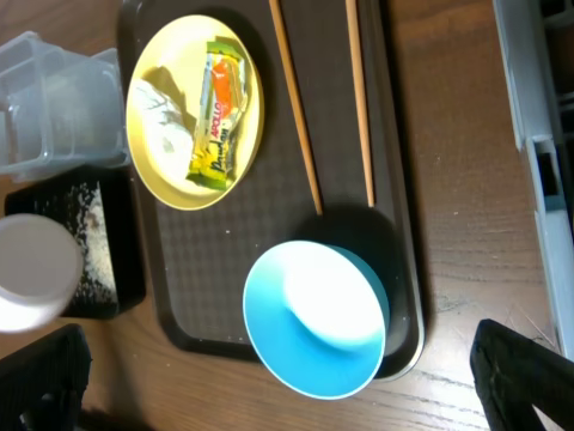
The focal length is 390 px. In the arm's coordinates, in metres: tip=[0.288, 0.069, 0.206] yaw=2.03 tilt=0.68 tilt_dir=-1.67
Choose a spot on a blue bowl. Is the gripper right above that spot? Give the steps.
Blue bowl: pixel (317, 313)
Going straight down, the gripper lands at: (448, 241)
Offset right in the picture ≈ -0.099 m
Offset up in the picture ≈ -0.070 m
Picture right, in the arm's axes = (cos(yaw), sin(yaw)) = (cos(2.03), sin(2.03)) = (-0.443, 0.896)
Picture up, in the arm's axes = (-sin(yaw), cos(yaw)) = (-0.896, -0.443)
Move = offset right × picture right + offset up × picture up = -0.099 × (-0.443, 0.896) + (-0.070) × (-0.896, -0.443) = (0.107, -0.058) m
Target = tip + move = (0.288, 0.069) + (0.107, -0.058) = (0.395, 0.011) m
Distance to move = √(0.107² + (-0.058)²) = 0.122 m
Lined up (within 0.02 m)? 0.122 ≥ 0.02, so no
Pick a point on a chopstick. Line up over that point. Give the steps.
Chopstick: pixel (285, 55)
Going straight down, the gripper lands at: (448, 241)
Offset right in the picture ≈ -0.131 m
Offset up in the picture ≈ 0.146 m
Picture right, in the arm's axes = (cos(yaw), sin(yaw)) = (cos(2.03), sin(2.03)) = (-0.443, 0.896)
Picture up, in the arm's axes = (-sin(yaw), cos(yaw)) = (-0.896, -0.443)
Move = offset right × picture right + offset up × picture up = -0.131 × (-0.443, 0.896) + 0.146 × (-0.896, -0.443) = (-0.073, -0.182) m
Target = tip + move = (0.288, 0.069) + (-0.073, -0.182) = (0.215, -0.113) m
Distance to move = √((-0.073)² + (-0.182)²) = 0.196 m
Already lined up (within 0.02 m)? 0.196 ≥ 0.02, so no
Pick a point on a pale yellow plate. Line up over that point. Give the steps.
Pale yellow plate: pixel (171, 61)
Going straight down, the gripper lands at: (448, 241)
Offset right in the picture ≈ -0.270 m
Offset up in the picture ≈ 0.163 m
Picture right, in the arm's axes = (cos(yaw), sin(yaw)) = (cos(2.03), sin(2.03)) = (-0.443, 0.896)
Picture up, in the arm's axes = (-sin(yaw), cos(yaw)) = (-0.896, -0.443)
Move = offset right × picture right + offset up × picture up = -0.270 × (-0.443, 0.896) + 0.163 × (-0.896, -0.443) = (-0.026, -0.314) m
Target = tip + move = (0.288, 0.069) + (-0.026, -0.314) = (0.262, -0.245) m
Distance to move = √((-0.026)² + (-0.314)²) = 0.315 m
Already lined up (within 0.02 m)? 0.315 ≥ 0.02, so no
